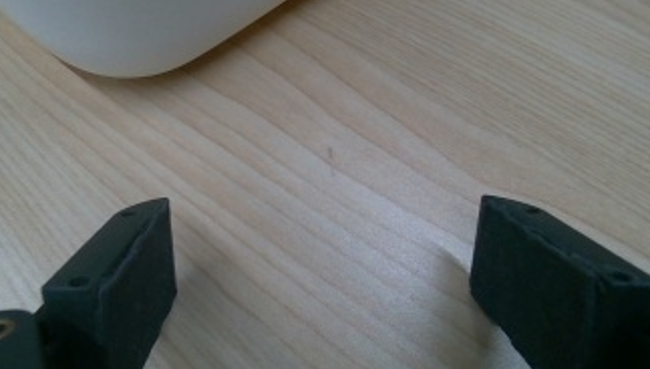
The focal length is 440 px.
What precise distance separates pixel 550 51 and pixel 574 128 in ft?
0.114

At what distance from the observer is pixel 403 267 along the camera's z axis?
0.387ft

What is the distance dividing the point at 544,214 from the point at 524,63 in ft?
0.307

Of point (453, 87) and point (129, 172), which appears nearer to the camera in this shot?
point (129, 172)

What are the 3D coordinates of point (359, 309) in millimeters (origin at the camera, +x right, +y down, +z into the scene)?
(8, 32, 111)

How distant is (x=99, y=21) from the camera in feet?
0.375

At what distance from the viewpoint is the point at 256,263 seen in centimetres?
11.5

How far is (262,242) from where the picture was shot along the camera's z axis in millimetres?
118

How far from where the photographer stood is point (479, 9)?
174 millimetres

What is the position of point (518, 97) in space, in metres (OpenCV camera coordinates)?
(0.064, -0.029, 0.152)

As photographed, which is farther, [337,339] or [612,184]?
[612,184]

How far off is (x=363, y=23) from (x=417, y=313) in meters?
0.108

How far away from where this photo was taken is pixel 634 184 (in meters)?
0.137

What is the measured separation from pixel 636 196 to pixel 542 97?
4.1 cm

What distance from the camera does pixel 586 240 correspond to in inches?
2.97

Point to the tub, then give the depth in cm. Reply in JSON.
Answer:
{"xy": [131, 13], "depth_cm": 11.5}

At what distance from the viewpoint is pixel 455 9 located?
0.173 meters

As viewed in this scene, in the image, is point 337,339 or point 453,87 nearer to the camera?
point 337,339
